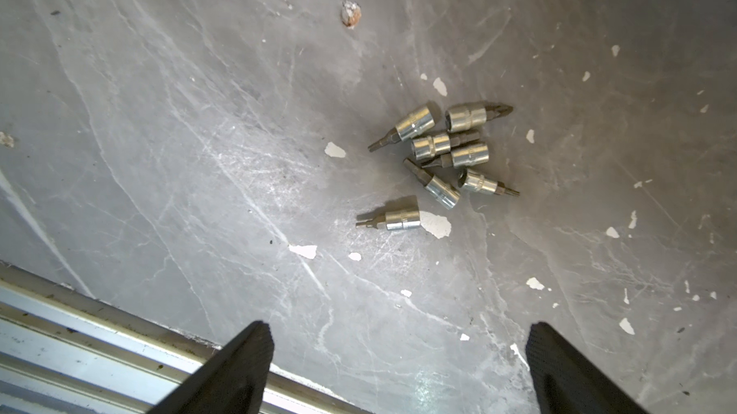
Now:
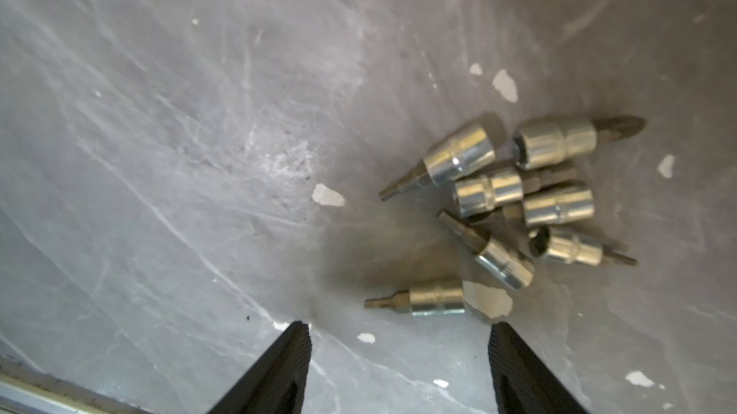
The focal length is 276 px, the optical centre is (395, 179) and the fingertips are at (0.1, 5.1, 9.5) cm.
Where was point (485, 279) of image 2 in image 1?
[433, 208]
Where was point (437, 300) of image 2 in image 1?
[403, 218]
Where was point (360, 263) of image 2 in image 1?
[353, 198]
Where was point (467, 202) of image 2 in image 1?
[420, 151]
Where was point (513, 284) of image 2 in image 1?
[446, 204]
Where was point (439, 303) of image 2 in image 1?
[404, 219]
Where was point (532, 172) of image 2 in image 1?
[455, 134]
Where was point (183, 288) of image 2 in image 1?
[226, 218]
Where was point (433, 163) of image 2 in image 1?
[400, 126]
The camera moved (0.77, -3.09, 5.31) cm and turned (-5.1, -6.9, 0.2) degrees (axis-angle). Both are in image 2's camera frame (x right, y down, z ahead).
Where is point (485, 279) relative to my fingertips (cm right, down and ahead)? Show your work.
In image 1: (433, 208)
Lens distortion: small
Without the rotation = (433, 208) rotated by (5.1, 6.9, -0.2) degrees = (467, 184)
Shift in y = 184 - 279 = -95 px
Pixels from centre = 184 - 179 = 5 px
Depth = (focal length × move down - pixels from centre × move ahead) / shift = (276 × (-3.09) - 5 × 5.31) / (-95) = (-852.84 - 26.55) / (-95) = -879.39 / (-95) = 9.3 cm
Right of the camera ≈ 3.0 cm
Down from the camera ≈ 3.1 cm
From the fingertips = (right, down, depth) - fingertips = (3.0, 3.1, 9.3) - (0.1, 5.1, 9.5) = (2.9, -2.0, -0.2) cm
If I closed now, would that point be between the fingertips? no
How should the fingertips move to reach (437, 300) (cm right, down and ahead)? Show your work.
In image 1: (403, 218)
Lens distortion: small
Without the rotation = (403, 218) rotated by (5.1, 6.9, -0.2) degrees = (436, 193)
Shift in y = 193 - 300 = -107 px
Pixels from centre = 193 - 179 = 14 px
Depth = (focal length × move down - pixels from centre × move ahead) / shift = (276 × (-3.09) - 14 × 5.31) / (-107) = (-852.84 - 74.34) / (-107) = -927.18 / (-107) = 8.7 cm
Right of the camera ≈ 1.3 cm
Down from the camera ≈ 3.5 cm
From the fingertips = (right, down, depth) - fingertips = (1.3, 3.5, 8.7) - (0.1, 5.1, 9.5) = (1.2, -1.6, -0.8) cm
If I closed now, would that point be between the fingertips? maybe
